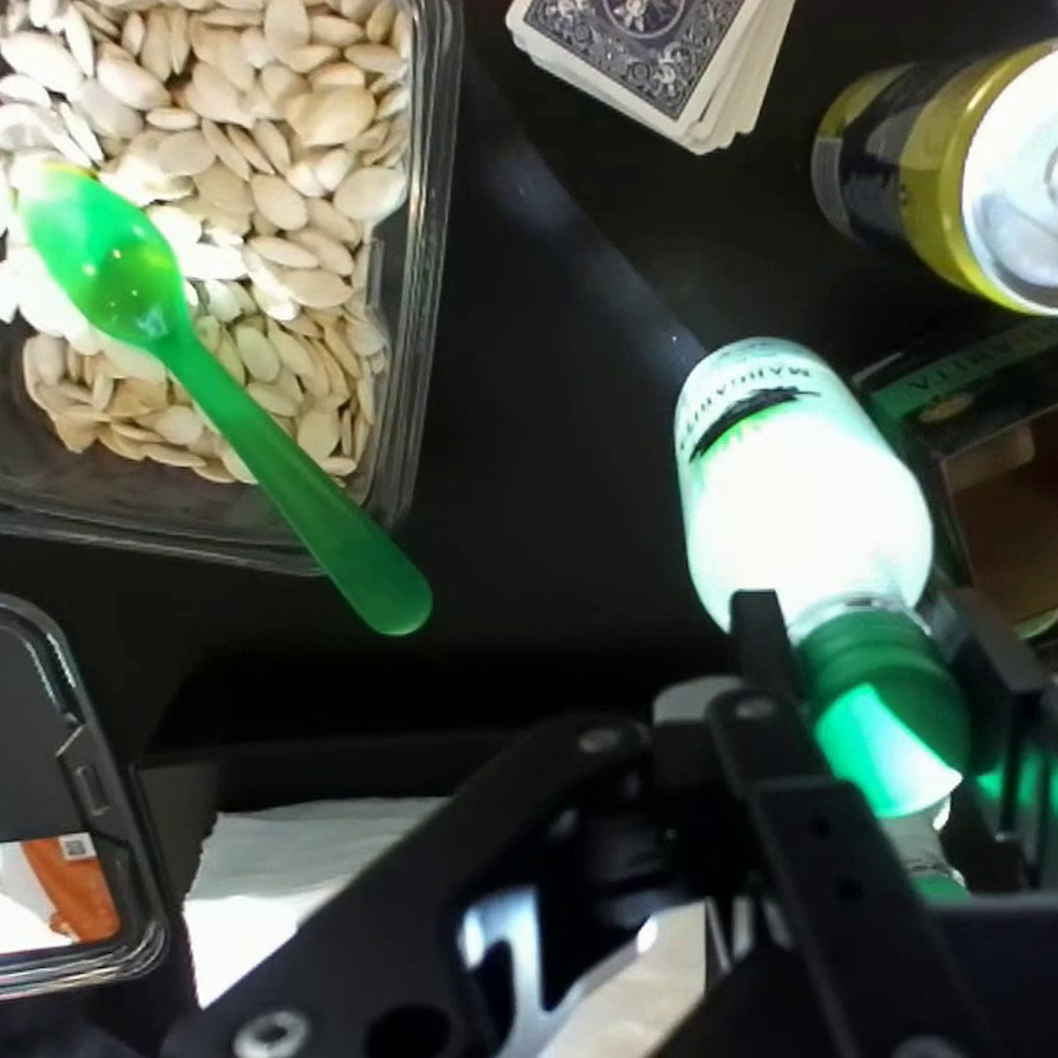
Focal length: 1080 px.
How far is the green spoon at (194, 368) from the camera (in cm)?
29.2
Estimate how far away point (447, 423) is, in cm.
38.0
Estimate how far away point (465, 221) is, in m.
0.354
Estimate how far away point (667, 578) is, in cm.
41.1
